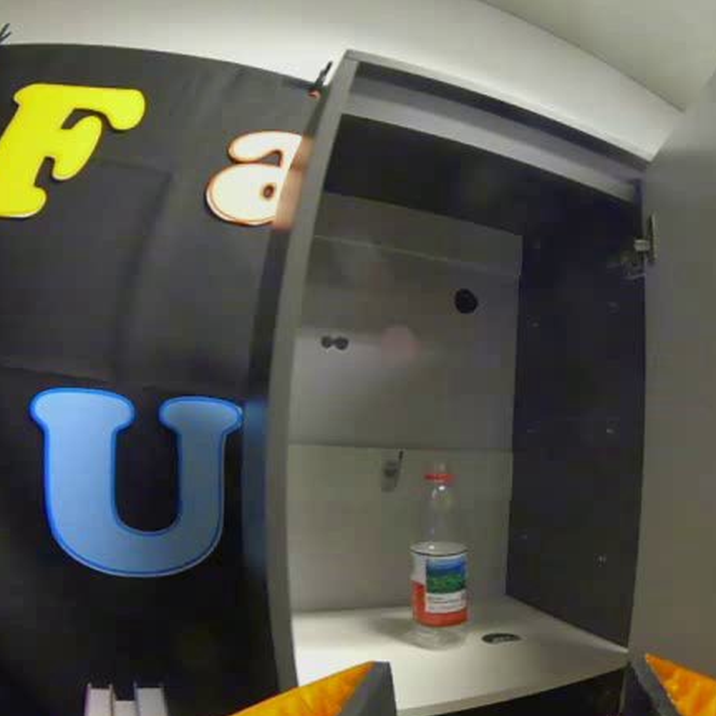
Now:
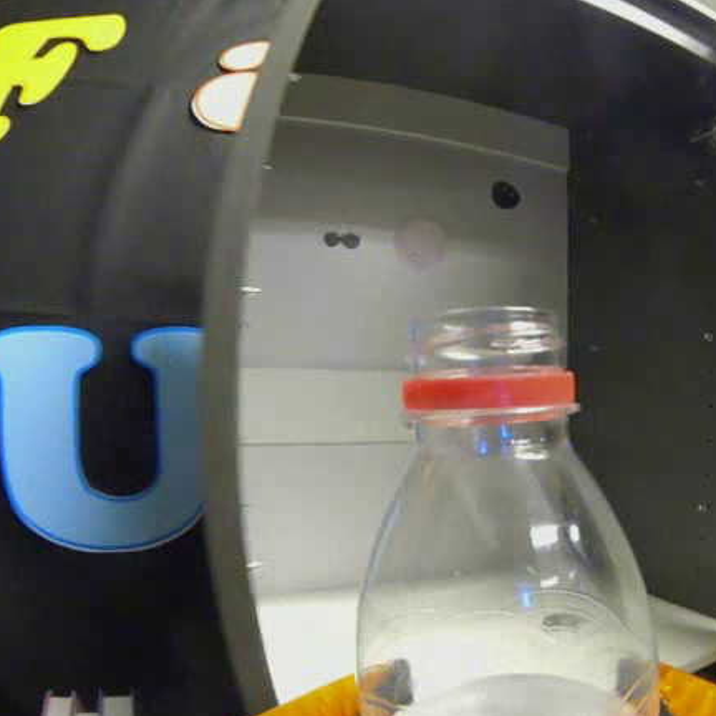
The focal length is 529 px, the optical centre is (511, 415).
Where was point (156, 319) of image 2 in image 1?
[181, 389]
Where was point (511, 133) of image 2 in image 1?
[473, 243]
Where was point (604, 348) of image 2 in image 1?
[537, 431]
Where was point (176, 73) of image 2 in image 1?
[192, 160]
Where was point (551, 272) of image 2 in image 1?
[501, 366]
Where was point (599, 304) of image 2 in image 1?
[535, 395]
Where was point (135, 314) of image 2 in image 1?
[163, 383]
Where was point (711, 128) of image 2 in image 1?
[622, 258]
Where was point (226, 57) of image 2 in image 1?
[235, 146]
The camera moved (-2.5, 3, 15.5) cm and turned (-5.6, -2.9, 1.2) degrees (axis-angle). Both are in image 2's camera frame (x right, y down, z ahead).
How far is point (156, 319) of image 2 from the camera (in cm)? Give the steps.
In image 1: (181, 389)
Lens distortion: too large to triangulate
Depth by eye ≈ 50.6 cm
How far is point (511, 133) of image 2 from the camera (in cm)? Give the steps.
In image 1: (473, 243)
Lens distortion: too large to triangulate
Depth by eye ≈ 54.4 cm
